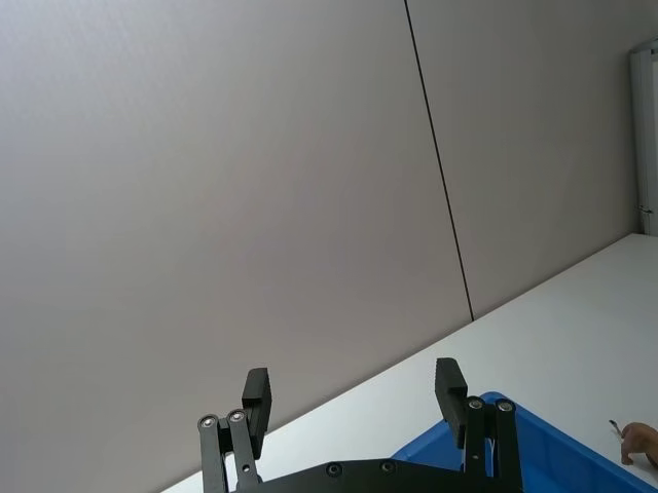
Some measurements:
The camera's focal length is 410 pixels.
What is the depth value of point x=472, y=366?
Approx. 584mm
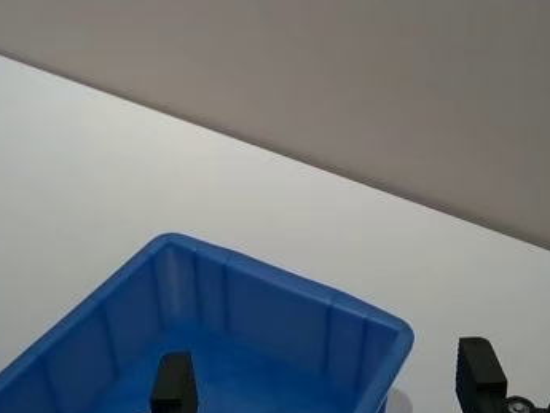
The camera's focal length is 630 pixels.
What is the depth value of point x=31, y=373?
Approx. 335mm
